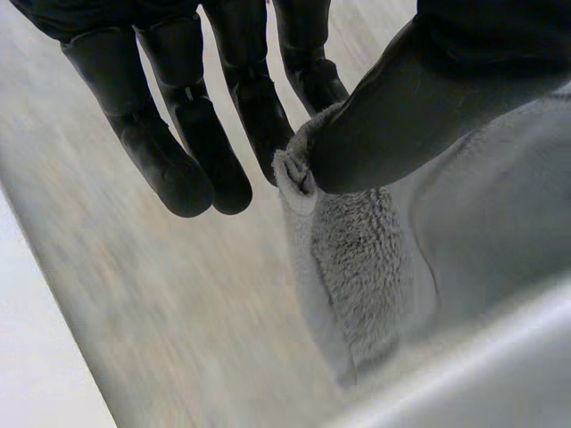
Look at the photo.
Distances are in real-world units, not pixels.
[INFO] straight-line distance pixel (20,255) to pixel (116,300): 0.138 m.
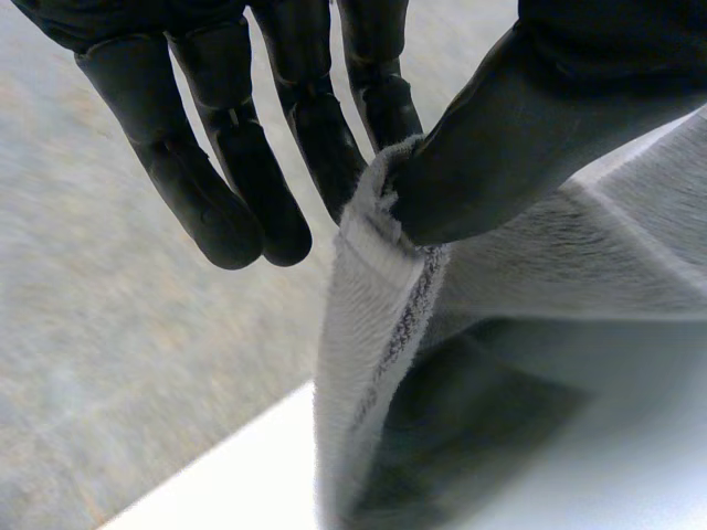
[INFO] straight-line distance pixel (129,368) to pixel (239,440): 0.153 m.
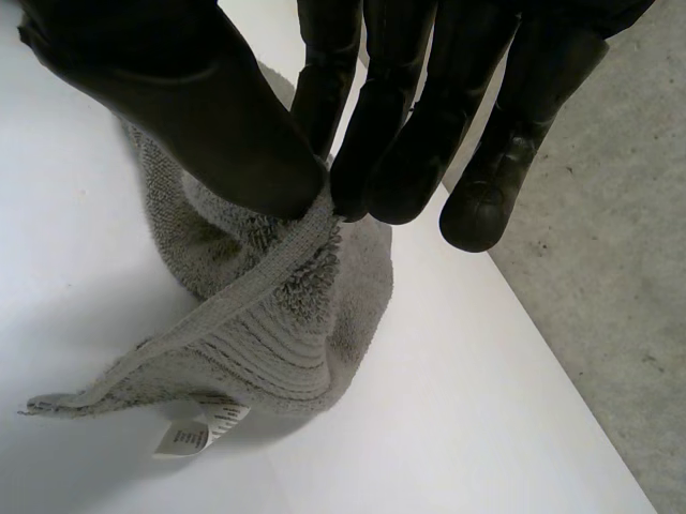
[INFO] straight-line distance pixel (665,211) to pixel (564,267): 0.143 m.
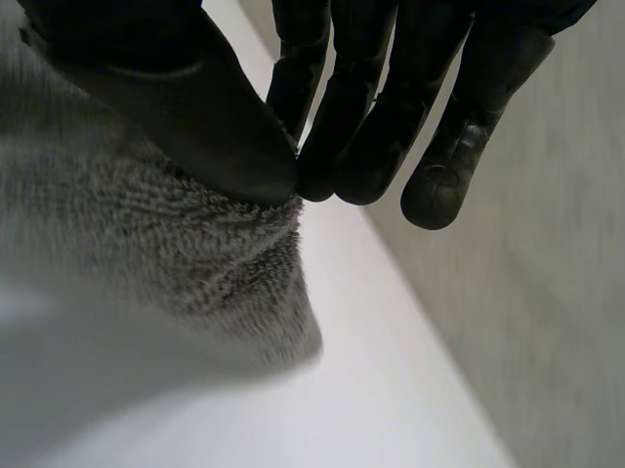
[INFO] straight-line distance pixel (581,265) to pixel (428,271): 0.212 m.
